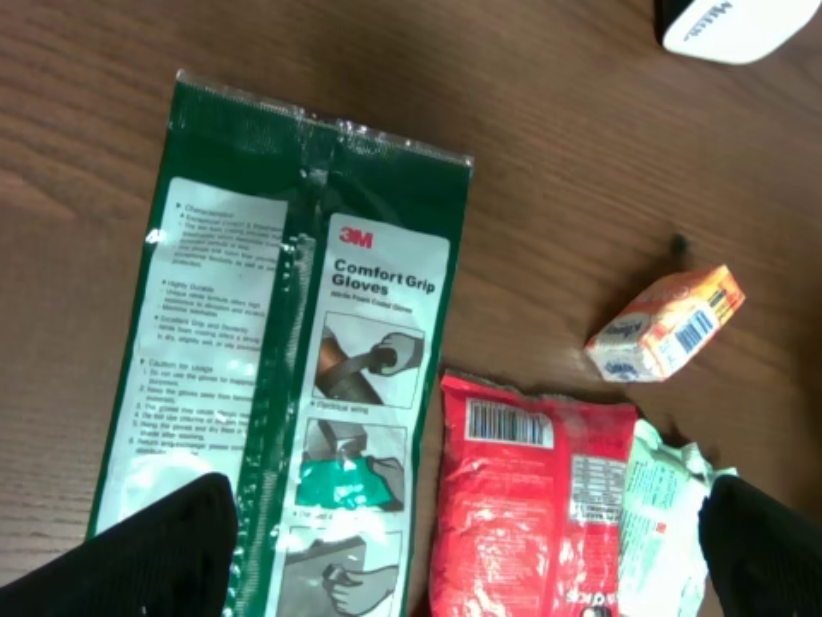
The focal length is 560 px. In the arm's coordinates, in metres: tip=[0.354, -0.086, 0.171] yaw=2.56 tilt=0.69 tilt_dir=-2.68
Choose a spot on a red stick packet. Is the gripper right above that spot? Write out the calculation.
Red stick packet: pixel (523, 563)
Spot straight below the gripper: (316, 429)
Gap right in the picture ≈ 0.095 m
Gap up in the picture ≈ -0.062 m
Picture right, in the arm's axes = (cos(yaw), sin(yaw)) = (cos(2.56), sin(2.56)) = (-0.836, 0.549)
Picture up, in the arm's axes = (-sin(yaw), cos(yaw)) = (-0.549, -0.836)
Move = gap right · picture right + gap up · picture up = 0.095 · (-0.836, 0.549) + (-0.062) · (-0.549, -0.836) = (-0.045, 0.104) m
New position = tip + move = (0.354, -0.086) + (-0.045, 0.104) = (0.309, 0.018) m
Distance to move = √((-0.045)² + 0.104²) = 0.113 m
Lined up (within 0.02 m)? 0.113 ≥ 0.02, so no
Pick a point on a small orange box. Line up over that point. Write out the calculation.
Small orange box: pixel (675, 316)
Spot straight below the gripper: (316, 429)
Gap right in the picture ≈ 0.168 m
Gap up in the picture ≈ 0.056 m
Picture right, in the arm's axes = (cos(yaw), sin(yaw)) = (cos(2.56), sin(2.56)) = (-0.836, 0.549)
Picture up, in the arm's axes = (-sin(yaw), cos(yaw)) = (-0.549, -0.836)
Move = gap right · picture right + gap up · picture up = 0.168 · (-0.836, 0.549) + 0.056 · (-0.549, -0.836) = (-0.171, 0.045) m
New position = tip + move = (0.354, -0.086) + (-0.171, 0.045) = (0.183, -0.041) m
Distance to move = √((-0.171)² + 0.045²) = 0.177 m
Lined up to begin with (within 0.02 m)? 0.177 ≥ 0.02, so no
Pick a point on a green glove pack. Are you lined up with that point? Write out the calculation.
Green glove pack: pixel (302, 237)
Spot straight below the gripper: (316, 429)
Gap right in the picture ≈ -0.010 m
Gap up in the picture ≈ 0.086 m
Picture right, in the arm's axes = (cos(yaw), sin(yaw)) = (cos(2.56), sin(2.56)) = (-0.836, 0.549)
Picture up, in the arm's axes = (-sin(yaw), cos(yaw)) = (-0.549, -0.836)
Move = gap right · picture right + gap up · picture up = -0.010 · (-0.836, 0.549) + 0.086 · (-0.549, -0.836) = (-0.039, -0.077) m
New position = tip + move = (0.354, -0.086) + (-0.039, -0.077) = (0.315, -0.163) m
Distance to move = √((-0.039)² + (-0.077)²) = 0.086 m
Lined up (within 0.02 m)? 0.086 ≥ 0.02, so no
